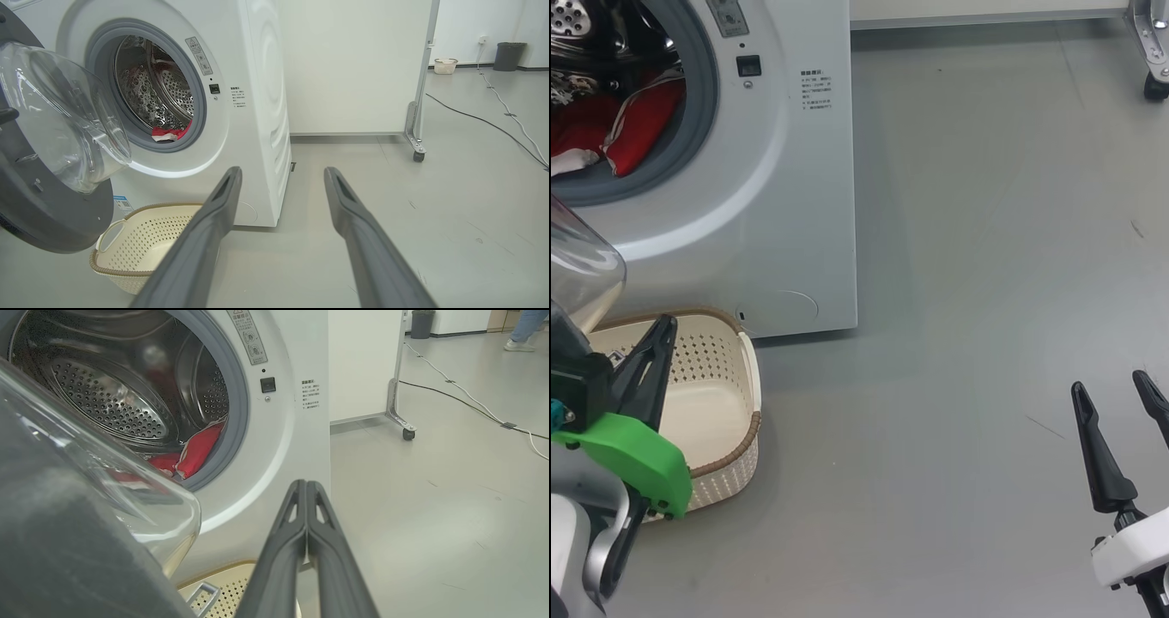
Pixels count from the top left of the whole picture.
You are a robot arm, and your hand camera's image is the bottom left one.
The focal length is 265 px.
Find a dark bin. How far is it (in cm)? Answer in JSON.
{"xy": [423, 322], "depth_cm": 283.3}
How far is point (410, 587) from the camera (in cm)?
59.1
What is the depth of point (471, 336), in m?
3.195
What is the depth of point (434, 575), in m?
0.614
